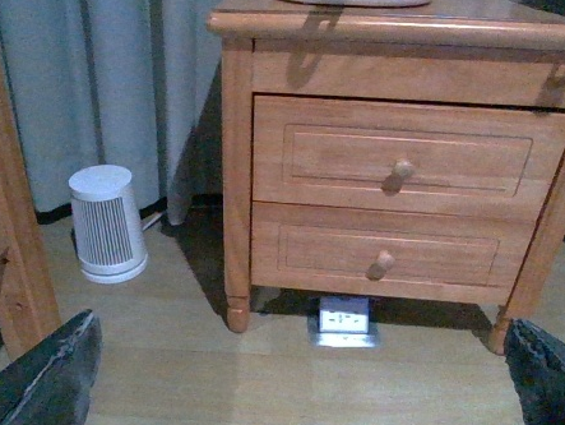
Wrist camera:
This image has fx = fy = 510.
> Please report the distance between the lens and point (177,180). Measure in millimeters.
1032 mm
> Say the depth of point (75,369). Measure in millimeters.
85 mm
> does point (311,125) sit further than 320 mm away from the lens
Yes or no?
yes
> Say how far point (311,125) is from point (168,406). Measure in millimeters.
440 mm
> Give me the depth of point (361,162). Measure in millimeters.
665 mm
